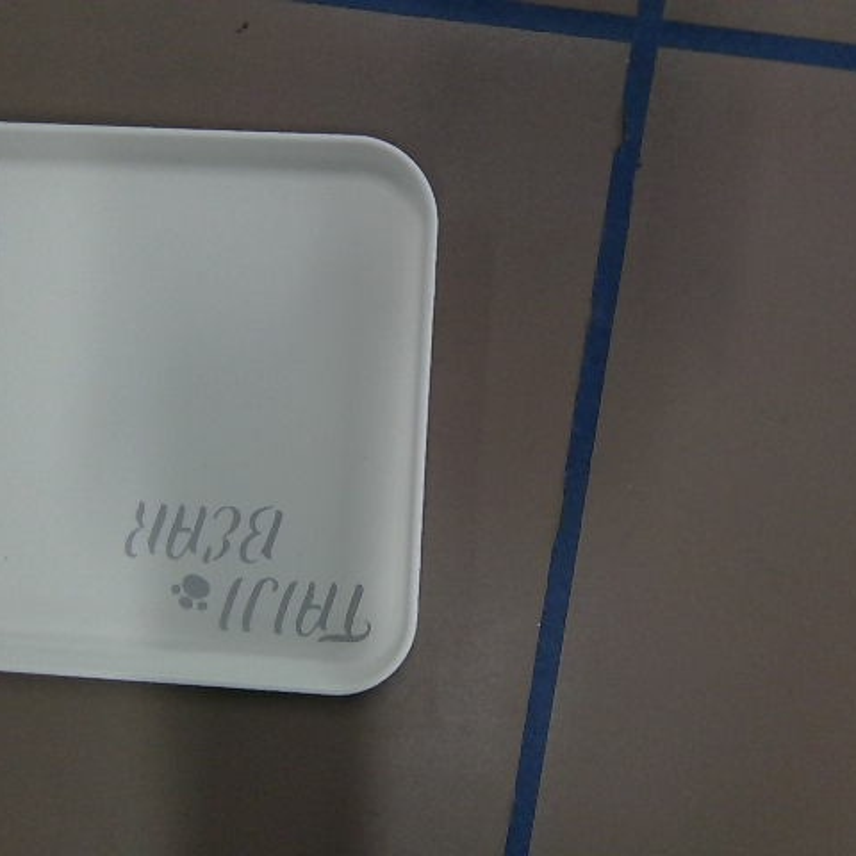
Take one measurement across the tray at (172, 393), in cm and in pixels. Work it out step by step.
Real size ~ 22.5 cm
Edges: (125, 680), (145, 131)
Size in the image = sqrt((145 - 125)**2 + (680 - 131)**2) = 549 px
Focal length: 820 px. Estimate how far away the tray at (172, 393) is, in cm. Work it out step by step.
Depth = focal length * real size / size in the image = 820 * 22.5 / 549 = 33.6 cm
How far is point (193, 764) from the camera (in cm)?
35.2
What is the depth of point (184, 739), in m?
0.352
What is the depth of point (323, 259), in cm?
33.2
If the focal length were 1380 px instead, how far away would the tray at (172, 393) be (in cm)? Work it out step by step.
Depth = focal length * real size / size in the image = 1380 * 22.5 / 549 = 56.6 cm
